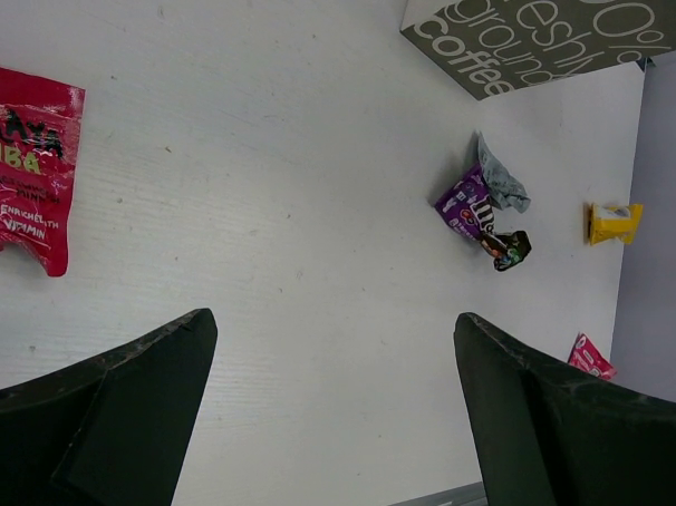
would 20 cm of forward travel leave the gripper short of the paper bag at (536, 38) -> yep
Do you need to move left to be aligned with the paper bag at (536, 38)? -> nope
